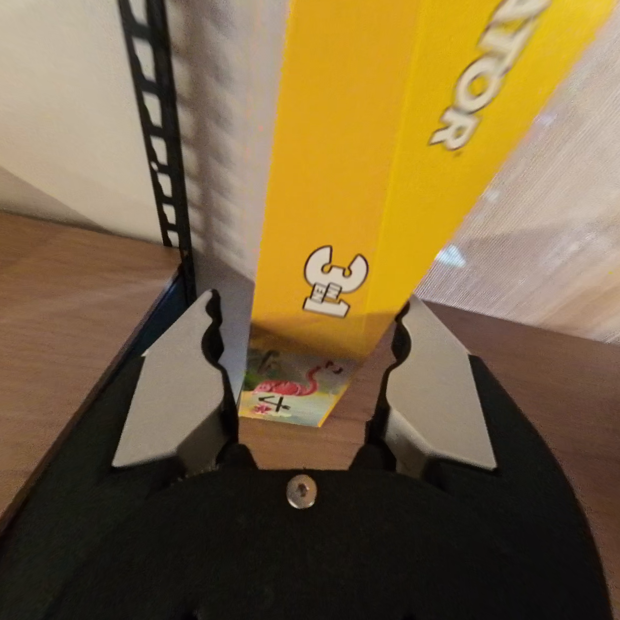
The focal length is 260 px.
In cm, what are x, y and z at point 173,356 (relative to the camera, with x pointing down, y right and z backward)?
(1.6, -4.6, -8.7)

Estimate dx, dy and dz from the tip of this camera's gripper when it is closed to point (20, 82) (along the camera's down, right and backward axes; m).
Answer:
(-0.180, -0.247, -0.070)

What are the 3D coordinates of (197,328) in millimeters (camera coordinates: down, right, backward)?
(7, -43, -99)

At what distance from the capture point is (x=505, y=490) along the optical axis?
53 millimetres

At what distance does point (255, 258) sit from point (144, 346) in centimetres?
15.3

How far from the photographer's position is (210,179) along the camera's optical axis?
0.866 feet

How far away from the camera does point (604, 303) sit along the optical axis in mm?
340

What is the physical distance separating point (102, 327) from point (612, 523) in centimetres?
42.1

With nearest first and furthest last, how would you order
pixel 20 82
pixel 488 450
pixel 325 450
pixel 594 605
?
1. pixel 594 605
2. pixel 488 450
3. pixel 325 450
4. pixel 20 82

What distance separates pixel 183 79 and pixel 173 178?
7.7cm

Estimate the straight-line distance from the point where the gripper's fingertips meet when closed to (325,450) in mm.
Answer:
118

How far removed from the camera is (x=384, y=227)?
0.263 feet

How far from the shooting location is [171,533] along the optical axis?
0.045 meters

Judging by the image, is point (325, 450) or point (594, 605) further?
point (325, 450)

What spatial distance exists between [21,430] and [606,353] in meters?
0.610

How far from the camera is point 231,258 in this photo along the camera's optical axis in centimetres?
32.5

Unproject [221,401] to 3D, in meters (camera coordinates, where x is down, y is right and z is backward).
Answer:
(0.025, -0.024, -0.072)

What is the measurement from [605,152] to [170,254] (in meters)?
0.430

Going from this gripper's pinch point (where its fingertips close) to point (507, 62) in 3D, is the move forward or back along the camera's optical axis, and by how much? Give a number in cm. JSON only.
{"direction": "back", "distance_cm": 9.9}

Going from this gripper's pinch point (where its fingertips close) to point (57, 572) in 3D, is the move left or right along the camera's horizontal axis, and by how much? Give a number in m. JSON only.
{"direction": "left", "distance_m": 0.042}

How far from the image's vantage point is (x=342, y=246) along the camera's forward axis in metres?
0.086

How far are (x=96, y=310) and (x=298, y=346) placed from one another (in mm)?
204

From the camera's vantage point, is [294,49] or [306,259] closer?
[294,49]

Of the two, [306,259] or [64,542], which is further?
[306,259]

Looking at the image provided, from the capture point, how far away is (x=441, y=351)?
88mm

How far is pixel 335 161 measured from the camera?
2.67 inches

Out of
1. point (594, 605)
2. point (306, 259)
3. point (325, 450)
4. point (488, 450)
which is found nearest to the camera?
point (594, 605)
